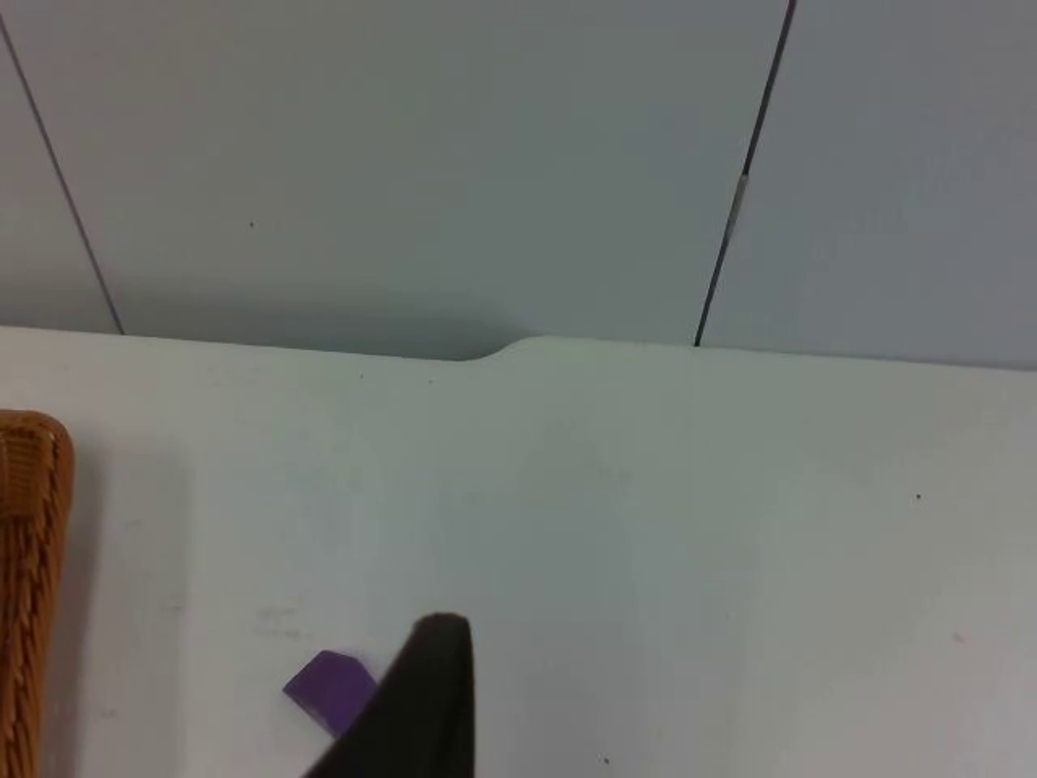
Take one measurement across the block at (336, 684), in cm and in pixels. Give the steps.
Actual size ≈ 3.5 cm
Opposite edges: (310, 714), (358, 659)
Size in the image = √((358 − 310)² + (714 − 659)²) = 73 px
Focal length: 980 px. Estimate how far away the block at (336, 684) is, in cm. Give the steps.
Distance from the camera = focal length × actual size / size in the image = 980 × 3.5 / 73 = 47.0 cm
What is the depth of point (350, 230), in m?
0.61
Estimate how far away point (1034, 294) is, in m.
0.62
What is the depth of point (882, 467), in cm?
62.2
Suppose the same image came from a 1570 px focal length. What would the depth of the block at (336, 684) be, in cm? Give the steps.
Distance from the camera = focal length × actual size / size in the image = 1570 × 3.5 / 73 = 75.3 cm
